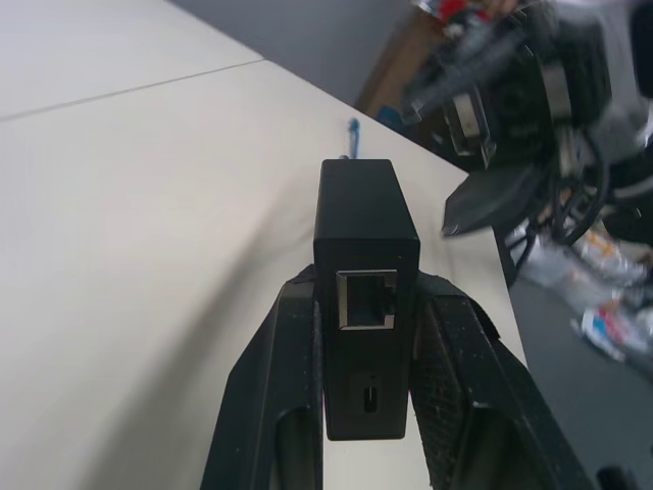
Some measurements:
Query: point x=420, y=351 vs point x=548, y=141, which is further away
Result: Point x=548, y=141.
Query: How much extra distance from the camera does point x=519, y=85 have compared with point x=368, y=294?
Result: 81 mm.
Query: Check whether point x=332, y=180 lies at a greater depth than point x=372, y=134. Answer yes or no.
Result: No.
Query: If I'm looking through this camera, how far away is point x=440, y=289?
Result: 80 mm.
